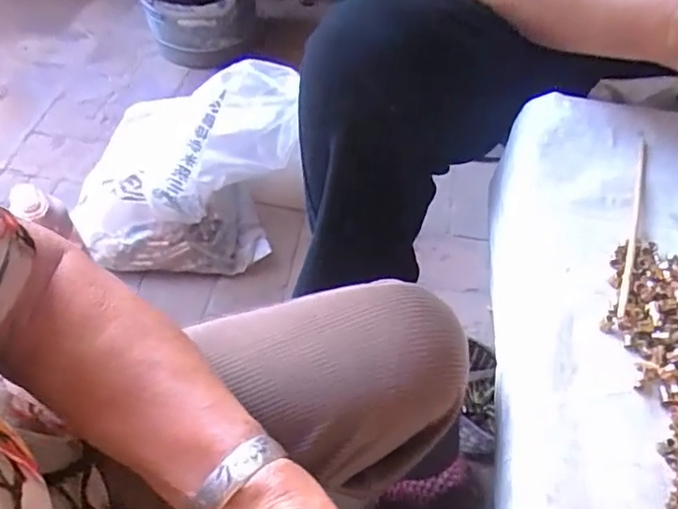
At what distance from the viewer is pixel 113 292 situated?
31.6 centimetres

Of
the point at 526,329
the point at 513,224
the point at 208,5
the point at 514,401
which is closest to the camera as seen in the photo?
the point at 514,401

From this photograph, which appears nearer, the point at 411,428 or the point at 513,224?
the point at 411,428

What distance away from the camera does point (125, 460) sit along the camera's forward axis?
11.62 inches

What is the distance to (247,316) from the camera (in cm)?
39.0

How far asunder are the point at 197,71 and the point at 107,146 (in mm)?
274

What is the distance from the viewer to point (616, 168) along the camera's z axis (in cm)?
51.3

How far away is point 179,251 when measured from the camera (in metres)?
0.913

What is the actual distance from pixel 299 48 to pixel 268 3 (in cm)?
10.0

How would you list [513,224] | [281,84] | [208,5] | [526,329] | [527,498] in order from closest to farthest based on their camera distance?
[527,498]
[526,329]
[513,224]
[281,84]
[208,5]

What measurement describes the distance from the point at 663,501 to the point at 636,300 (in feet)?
0.465

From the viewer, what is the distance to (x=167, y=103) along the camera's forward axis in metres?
1.050

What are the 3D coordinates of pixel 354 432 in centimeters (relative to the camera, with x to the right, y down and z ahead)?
(1.0, 11.7, 37.4)

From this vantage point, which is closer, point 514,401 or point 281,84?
point 514,401

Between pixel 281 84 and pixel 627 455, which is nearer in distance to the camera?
pixel 627 455

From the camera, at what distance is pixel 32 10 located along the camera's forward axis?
135.8 centimetres

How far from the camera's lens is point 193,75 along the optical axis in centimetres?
126.6

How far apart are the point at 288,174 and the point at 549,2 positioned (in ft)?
1.743

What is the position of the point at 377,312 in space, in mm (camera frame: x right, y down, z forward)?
(25, 38, 376)

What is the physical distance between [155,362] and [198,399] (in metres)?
0.030

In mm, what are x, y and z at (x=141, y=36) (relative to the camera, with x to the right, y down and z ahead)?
(-408, -448, 1245)

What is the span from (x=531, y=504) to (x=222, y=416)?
7.64 inches

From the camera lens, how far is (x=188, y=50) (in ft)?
4.016
